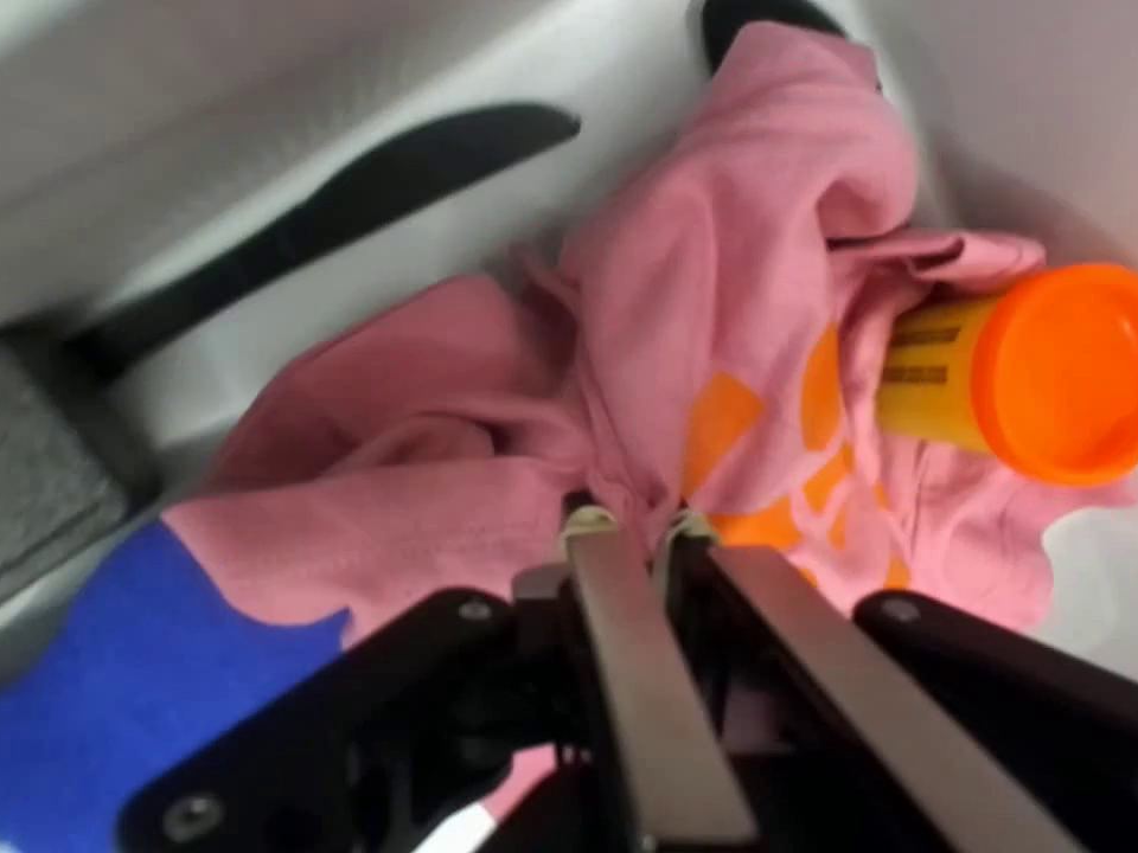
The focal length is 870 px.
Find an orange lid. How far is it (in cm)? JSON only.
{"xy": [1079, 347], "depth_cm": 20.2}
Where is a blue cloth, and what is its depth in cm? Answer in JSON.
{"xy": [158, 671], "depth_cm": 20.8}
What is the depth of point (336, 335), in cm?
22.4
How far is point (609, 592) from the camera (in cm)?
12.3
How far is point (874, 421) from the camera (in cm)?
24.0
